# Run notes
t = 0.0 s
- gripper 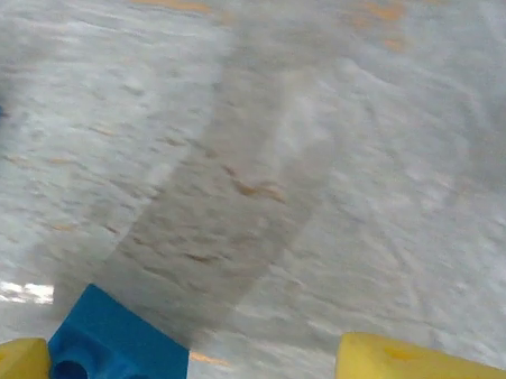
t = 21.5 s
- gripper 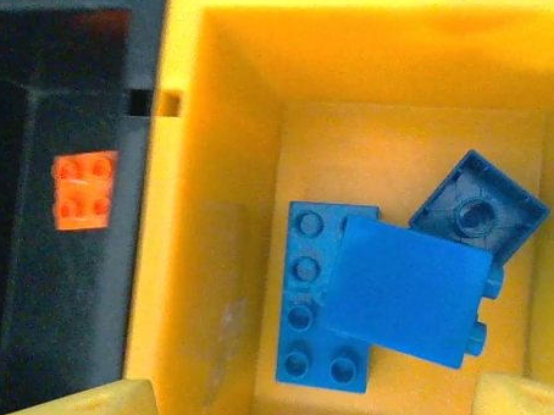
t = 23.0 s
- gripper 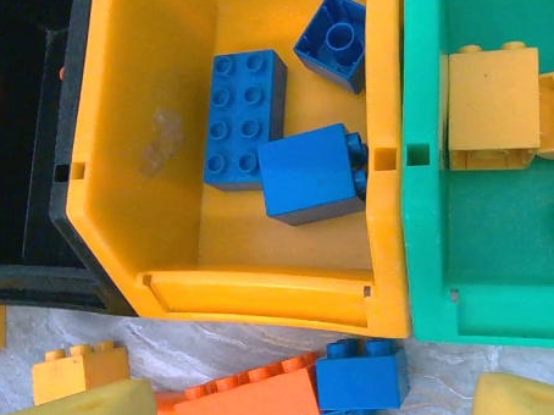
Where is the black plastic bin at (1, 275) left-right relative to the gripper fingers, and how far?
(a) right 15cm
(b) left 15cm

b

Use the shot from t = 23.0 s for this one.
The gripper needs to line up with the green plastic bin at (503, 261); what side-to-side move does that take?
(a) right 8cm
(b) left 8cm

a

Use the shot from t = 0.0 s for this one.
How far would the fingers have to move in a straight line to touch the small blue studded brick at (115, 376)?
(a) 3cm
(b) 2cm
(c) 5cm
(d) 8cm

b

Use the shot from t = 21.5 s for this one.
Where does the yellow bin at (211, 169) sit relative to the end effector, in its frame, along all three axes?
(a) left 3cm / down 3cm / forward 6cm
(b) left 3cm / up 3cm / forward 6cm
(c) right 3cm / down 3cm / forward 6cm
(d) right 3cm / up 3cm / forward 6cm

b

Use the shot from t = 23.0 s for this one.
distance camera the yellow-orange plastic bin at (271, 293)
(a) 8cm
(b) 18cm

b

